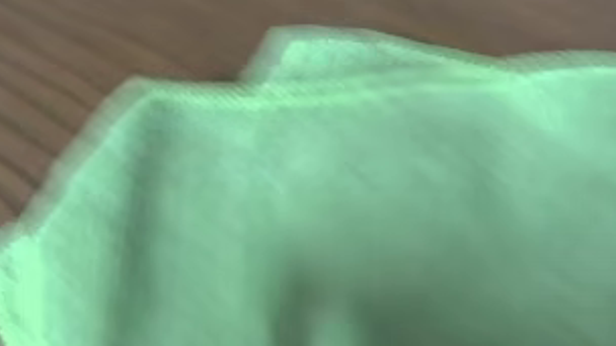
**Question:** From the camera, how far is the point at (418, 304)? Measure in cm. Round it. Just the number.
**Answer:** 18

**Question:** The point at (132, 272) or the point at (552, 334), farther from camera?
**Answer:** point at (132, 272)

**Question:** In this picture, how far from the camera is the point at (392, 183)? Measure in cm. Round it. Just the number.
**Answer:** 19

**Question:** Less than 40 centimetres from the camera: is that where the point at (469, 334) is?
**Answer:** Yes.

**Question:** Work out how far the point at (179, 320) is from the camera's viewpoint. Measure in cm. Round it. Just the number.
**Answer:** 19

**Question:** Judging from the image, how far is the point at (329, 189) from the point at (132, 272)? Measure in cm. Round it. Just the number.
**Answer:** 6

**Question:** Find the depth of the point at (329, 189). Measure in cm. Round it. Just the number.
**Answer:** 19

